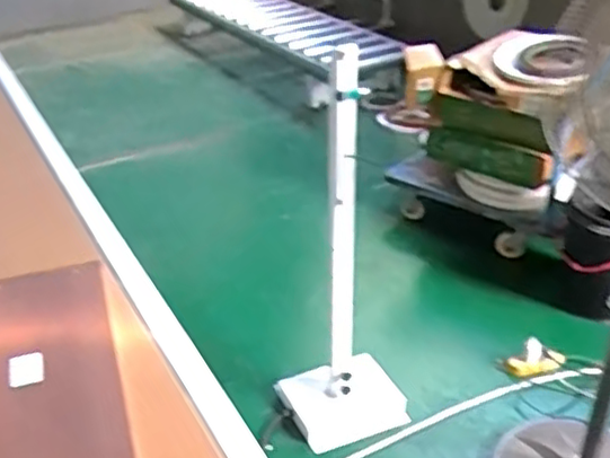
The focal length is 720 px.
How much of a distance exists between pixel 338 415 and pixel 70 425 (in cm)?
118.7

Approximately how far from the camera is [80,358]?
96.9cm

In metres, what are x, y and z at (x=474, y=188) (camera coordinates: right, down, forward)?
(0.641, -0.151, 2.814)

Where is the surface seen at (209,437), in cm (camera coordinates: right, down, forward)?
(-14.0, 30.5, 104.4)

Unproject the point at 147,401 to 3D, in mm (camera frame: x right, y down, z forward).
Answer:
(-221, 241, 994)

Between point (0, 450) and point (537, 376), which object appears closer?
point (0, 450)

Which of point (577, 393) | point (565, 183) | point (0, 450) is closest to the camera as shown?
point (0, 450)

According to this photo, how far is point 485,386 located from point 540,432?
28.7 cm

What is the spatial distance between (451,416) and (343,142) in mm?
878

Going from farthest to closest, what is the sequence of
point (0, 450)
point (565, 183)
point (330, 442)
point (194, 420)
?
point (565, 183) > point (330, 442) > point (194, 420) > point (0, 450)

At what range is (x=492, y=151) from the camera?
2770 mm

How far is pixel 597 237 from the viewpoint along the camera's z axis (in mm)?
2270

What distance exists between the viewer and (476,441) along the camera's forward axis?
1.995m

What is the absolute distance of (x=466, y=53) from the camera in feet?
9.234

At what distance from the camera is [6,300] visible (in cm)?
108.2

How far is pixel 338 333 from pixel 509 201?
1.071 m

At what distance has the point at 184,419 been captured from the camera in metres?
1.028

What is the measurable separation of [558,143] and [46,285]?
6.455 feet

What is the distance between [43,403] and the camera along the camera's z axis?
37.47 inches

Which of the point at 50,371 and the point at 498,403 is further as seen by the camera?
the point at 498,403

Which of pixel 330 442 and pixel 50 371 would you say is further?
pixel 330 442

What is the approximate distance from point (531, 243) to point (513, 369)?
2.242ft

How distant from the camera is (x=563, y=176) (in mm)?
2635
